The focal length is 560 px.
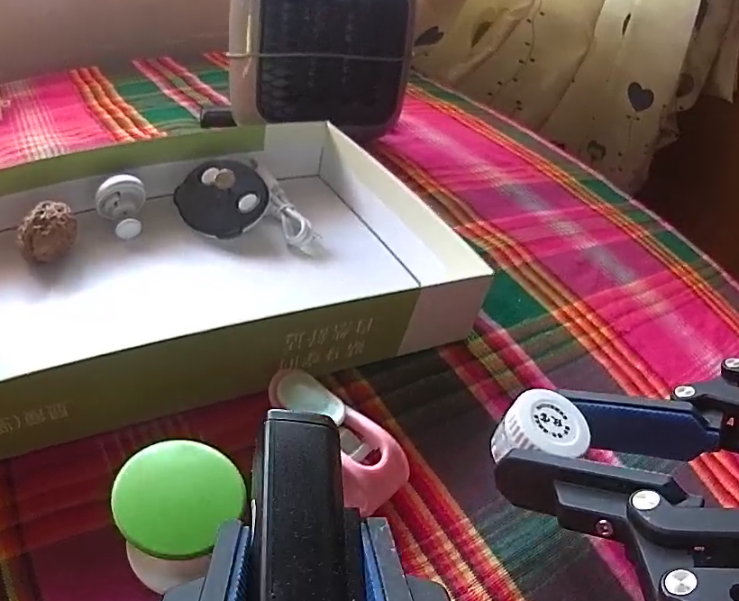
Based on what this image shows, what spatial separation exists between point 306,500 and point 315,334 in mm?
84

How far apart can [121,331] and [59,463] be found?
6.4 centimetres

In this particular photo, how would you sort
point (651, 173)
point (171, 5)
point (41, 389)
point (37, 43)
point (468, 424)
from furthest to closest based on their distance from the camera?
point (651, 173)
point (171, 5)
point (37, 43)
point (468, 424)
point (41, 389)

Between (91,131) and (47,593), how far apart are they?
12.79 inches

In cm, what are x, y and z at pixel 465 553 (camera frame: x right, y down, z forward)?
(3.1, 7.7, 15.7)

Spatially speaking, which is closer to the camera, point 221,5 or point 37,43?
point 37,43

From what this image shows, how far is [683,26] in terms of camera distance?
2.369 feet

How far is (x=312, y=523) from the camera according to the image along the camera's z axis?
0.101 metres

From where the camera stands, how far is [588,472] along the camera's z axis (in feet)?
0.444

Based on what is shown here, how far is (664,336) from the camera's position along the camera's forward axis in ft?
0.916

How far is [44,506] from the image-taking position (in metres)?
0.138

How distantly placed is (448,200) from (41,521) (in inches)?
10.95

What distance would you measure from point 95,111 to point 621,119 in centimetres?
80.8

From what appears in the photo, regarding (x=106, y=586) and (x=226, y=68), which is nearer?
(x=106, y=586)

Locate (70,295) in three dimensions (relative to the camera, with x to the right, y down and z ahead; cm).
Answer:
(-12.3, -0.5, 20.8)

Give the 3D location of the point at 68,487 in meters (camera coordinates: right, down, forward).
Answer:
(-0.091, 0.055, 0.145)

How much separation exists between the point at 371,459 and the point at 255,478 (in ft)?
0.182

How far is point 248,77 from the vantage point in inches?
12.65

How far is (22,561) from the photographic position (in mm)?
122

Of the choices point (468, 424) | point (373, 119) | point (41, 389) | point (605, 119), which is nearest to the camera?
point (41, 389)

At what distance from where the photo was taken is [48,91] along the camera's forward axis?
0.412 meters

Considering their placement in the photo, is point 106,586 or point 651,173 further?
point 651,173

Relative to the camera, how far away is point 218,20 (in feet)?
1.840
